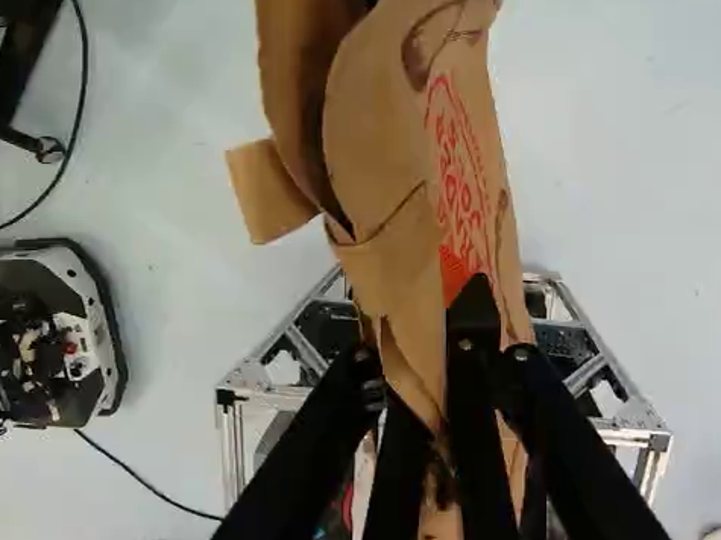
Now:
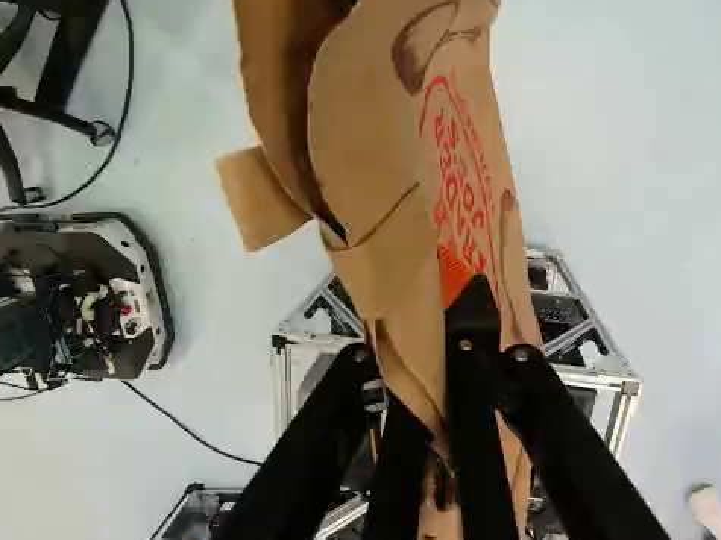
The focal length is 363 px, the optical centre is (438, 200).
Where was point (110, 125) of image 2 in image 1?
[59, 140]
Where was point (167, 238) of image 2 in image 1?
[120, 267]
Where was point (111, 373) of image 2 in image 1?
[55, 421]
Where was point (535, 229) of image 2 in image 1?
[530, 249]
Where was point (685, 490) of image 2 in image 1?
[699, 531]
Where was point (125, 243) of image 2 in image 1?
[71, 272]
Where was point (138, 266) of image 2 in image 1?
[86, 298]
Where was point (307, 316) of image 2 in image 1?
[264, 362]
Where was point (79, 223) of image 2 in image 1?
[22, 250]
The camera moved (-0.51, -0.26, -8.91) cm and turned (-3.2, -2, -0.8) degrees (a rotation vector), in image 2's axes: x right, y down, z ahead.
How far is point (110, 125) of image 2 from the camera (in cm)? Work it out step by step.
Match in image 1: (59, 140)
Lens distortion: too large to triangulate
Estimated depth ~ 108.8 cm
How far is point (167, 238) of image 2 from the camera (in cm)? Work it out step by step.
Match in image 1: (120, 267)
Lens distortion: small
Corrected for the turn = (120, 267) rotated by (3.2, 2, 0.8) degrees = (143, 240)
Disparity in x = 143 - 167 = -24 px
Pixels from centre = 143 - 438 = -295 px
Depth = (focal length * move right - pixels from centre * move ahead) / disparity = (363 * (-0.51) - (-295) * (-8.91)) / (-24) = (-185.13 - 2628.45) / (-24) = -2813.58 / (-24) = 117.2 cm
